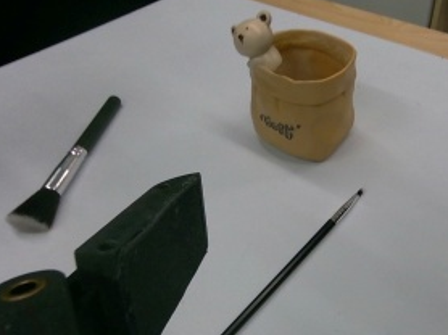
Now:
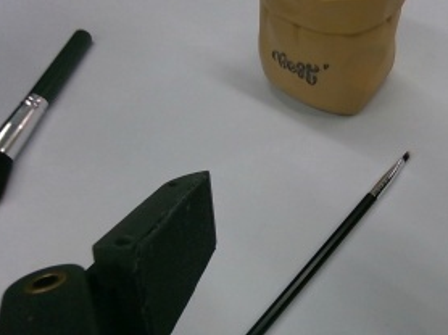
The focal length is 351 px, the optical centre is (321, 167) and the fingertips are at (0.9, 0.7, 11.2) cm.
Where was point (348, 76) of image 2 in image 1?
[315, 133]
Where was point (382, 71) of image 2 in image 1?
[342, 129]
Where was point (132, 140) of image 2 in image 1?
[152, 180]
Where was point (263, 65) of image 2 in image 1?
[254, 124]
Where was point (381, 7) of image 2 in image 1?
[335, 86]
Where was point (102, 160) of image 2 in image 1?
[128, 195]
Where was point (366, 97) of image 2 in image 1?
[331, 148]
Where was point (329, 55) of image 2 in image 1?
[300, 119]
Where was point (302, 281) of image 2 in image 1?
[275, 284]
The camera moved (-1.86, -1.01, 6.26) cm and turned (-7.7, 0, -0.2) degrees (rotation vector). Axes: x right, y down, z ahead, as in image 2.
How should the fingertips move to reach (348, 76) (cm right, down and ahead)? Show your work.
Same point in image 1: (315, 133)
Lens distortion: small
With the camera's turn undone = (315, 133) rotated by (7.7, 0, 0.2) degrees = (315, 84)
Shift in x = 315 - 348 = -33 px
Pixels from centre = 315 - 321 = -6 px
Depth = (focal length × move right - pixels from centre × move ahead) / shift = (351 × (-1.86) - (-6) × 6.26) / (-33) = (-652.86 - (-37.56)) / (-33) = -615.3 / (-33) = 18.6 cm
Right of the camera = (x - centre x) × depth / focal length = (348 - 321) × 18.6 / 351 = 1.4 cm
Down from the camera = (y - centre y) × depth / focal length = (76 - 167) × 18.6 / 351 = -4.8 cm
Offset = (right, down, depth) - fingertips = (1.4, -4.8, 18.6) - (0.9, 0.7, 11.2) = (0.5, -5.5, 7.4) cm
Would closing now pinch that exact spot? no
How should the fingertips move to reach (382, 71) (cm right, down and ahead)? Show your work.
Same point in image 1: (342, 129)
Lens distortion: small
With the camera's turn undone = (342, 129) rotated by (7.7, 0, 0.2) degrees = (343, 80)
Shift in x = 343 - 382 = -39 px
Pixels from centre = 343 - 321 = 22 px
Depth = (focal length × move right - pixels from centre × move ahead) / shift = (351 × (-1.86) - 22 × 6.26) / (-39) = (-652.86 - 137.72) / (-39) = -790.58 / (-39) = 20.3 cm
Right of the camera = (x - centre x) × depth / focal length = (382 - 321) × 20.3 / 351 = 3.5 cm
Down from the camera = (y - centre y) × depth / focal length = (71 - 167) × 20.3 / 351 = -5.6 cm
Offset = (right, down, depth) - fingertips = (3.5, -5.6, 20.3) - (0.9, 0.7, 11.2) = (2.6, -6.3, 9.1) cm
Would closing now pinch that exact spot? no
